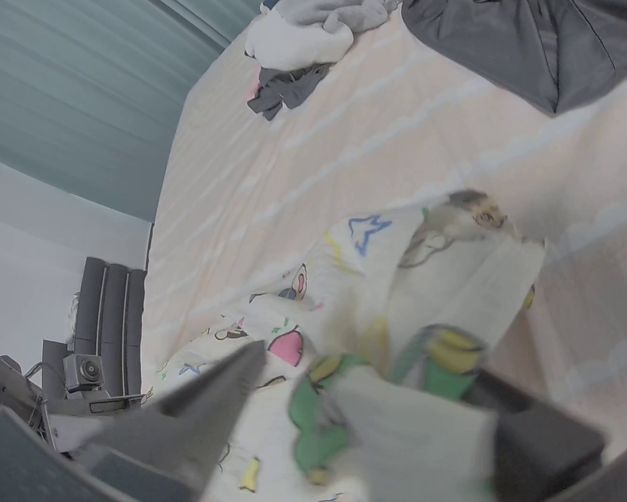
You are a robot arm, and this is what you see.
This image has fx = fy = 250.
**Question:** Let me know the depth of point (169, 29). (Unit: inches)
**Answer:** 33.3

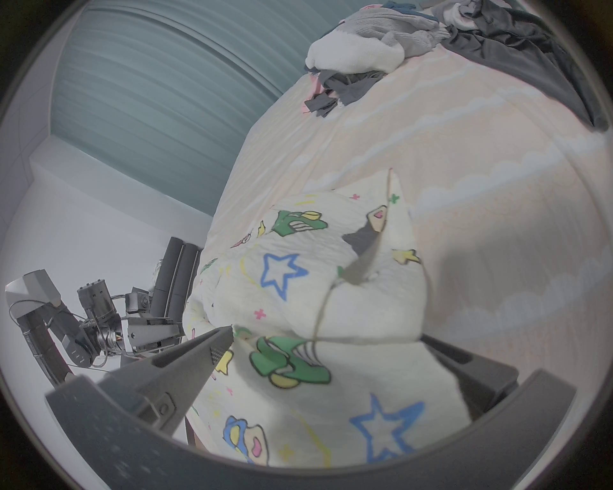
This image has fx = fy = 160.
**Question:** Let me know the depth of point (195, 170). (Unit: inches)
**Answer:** 56.4

